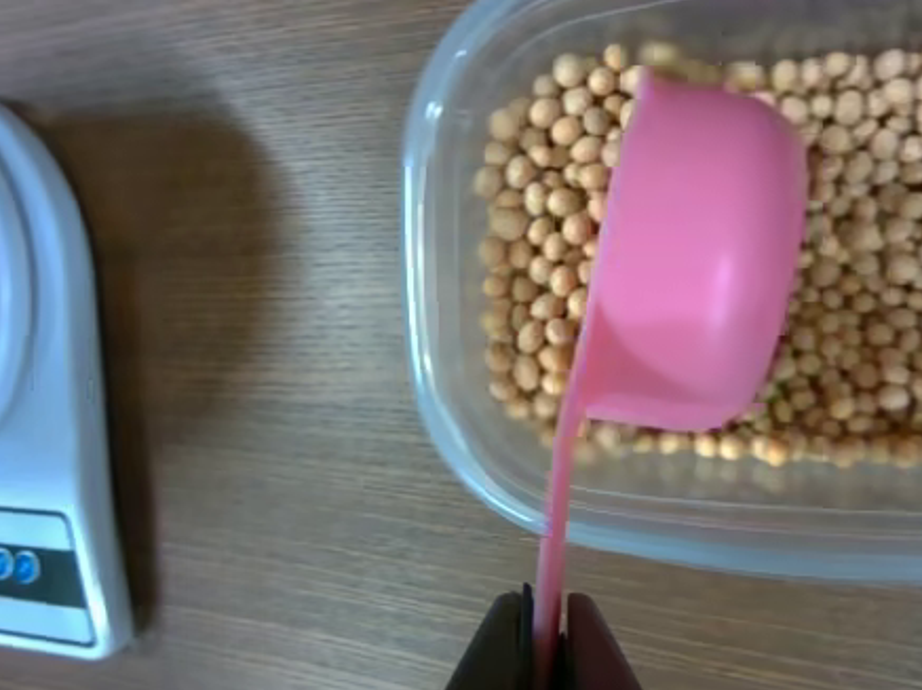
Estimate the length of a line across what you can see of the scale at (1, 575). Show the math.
Actual span ≈ 20.6 cm
Edges: (5, 110), (5, 644)
Apparent span = 644 - 110 = 534 px
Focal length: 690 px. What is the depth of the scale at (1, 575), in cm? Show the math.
Distance from the camera = focal length · actual span / apparent span = 690 · 20.6 / 534 = 26.6 cm
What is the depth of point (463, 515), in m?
0.224
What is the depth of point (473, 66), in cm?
13.6
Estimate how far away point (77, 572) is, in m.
0.251
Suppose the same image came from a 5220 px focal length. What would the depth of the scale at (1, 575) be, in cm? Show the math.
Distance from the camera = focal length · actual span / apparent span = 5220 · 20.6 / 534 = 201.4 cm
